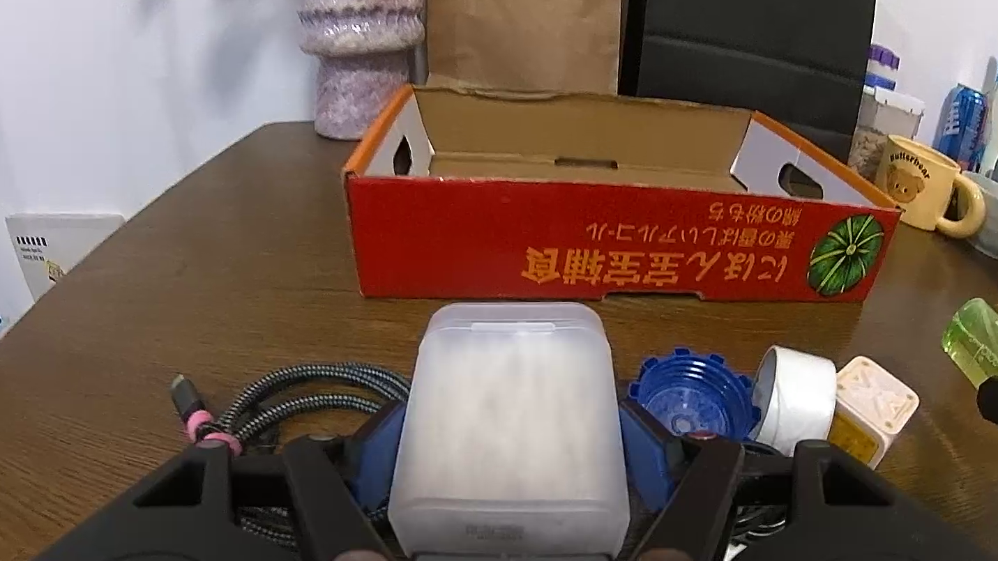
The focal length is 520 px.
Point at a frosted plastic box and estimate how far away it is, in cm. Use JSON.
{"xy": [511, 417], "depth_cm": 11.9}
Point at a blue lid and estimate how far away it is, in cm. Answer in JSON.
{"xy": [691, 398], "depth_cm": 18.9}
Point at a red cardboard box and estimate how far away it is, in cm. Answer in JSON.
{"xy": [588, 251], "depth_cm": 25.8}
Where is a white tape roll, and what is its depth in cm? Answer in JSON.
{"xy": [796, 398], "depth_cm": 16.5}
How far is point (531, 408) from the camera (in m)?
0.12
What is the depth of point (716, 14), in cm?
42.1
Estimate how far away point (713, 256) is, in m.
0.27
